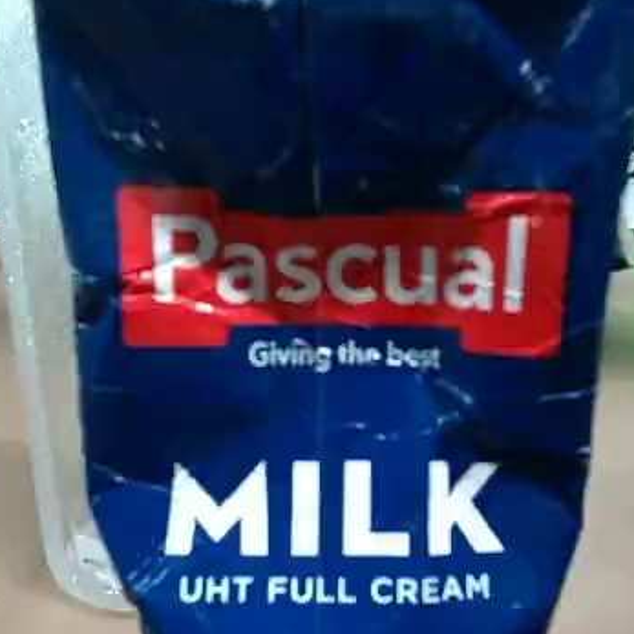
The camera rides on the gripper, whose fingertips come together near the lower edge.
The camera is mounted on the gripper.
Operator: How long is a straight line from the fingertips to the milk at (333, 357)? No need to be exact. Write numbers in words.
Robot: Ten centimetres.
